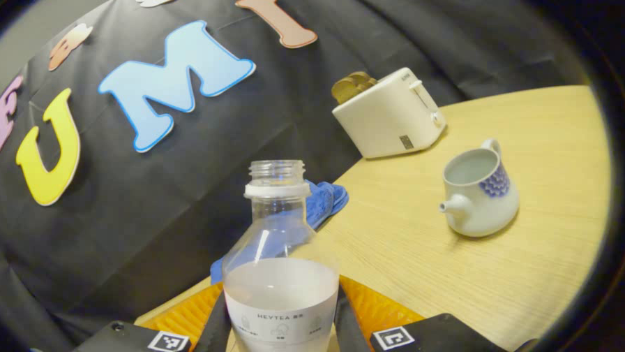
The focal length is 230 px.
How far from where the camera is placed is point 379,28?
621 millimetres

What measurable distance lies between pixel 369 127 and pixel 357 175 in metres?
0.14

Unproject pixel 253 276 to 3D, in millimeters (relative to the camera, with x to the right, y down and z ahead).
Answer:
(-24, 50, 85)

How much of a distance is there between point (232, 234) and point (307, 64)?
1.834 feet

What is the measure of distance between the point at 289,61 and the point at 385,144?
361 mm

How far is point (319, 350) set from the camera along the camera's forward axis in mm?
89

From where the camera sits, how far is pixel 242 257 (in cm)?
9.2

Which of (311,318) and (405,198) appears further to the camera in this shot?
(405,198)

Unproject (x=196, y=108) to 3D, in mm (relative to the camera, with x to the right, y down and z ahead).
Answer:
(-269, -186, 455)

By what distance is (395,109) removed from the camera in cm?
38.6

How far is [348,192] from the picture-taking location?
0.50 metres

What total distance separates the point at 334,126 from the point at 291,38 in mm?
333

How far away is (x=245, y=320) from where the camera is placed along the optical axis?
3.11 inches

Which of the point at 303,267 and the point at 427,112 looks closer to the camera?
the point at 303,267

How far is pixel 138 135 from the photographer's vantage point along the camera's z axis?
402 mm

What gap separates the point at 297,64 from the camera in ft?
1.81

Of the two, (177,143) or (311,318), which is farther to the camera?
(177,143)
